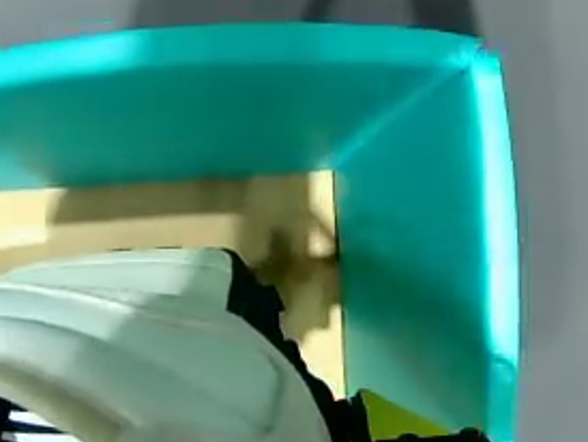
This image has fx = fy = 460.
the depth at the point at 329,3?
around 22.8 cm
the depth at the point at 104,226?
around 20.6 cm
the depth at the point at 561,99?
around 24.9 cm
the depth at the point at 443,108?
around 10.5 cm
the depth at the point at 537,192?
around 24.6 cm
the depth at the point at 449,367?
around 10.8 cm
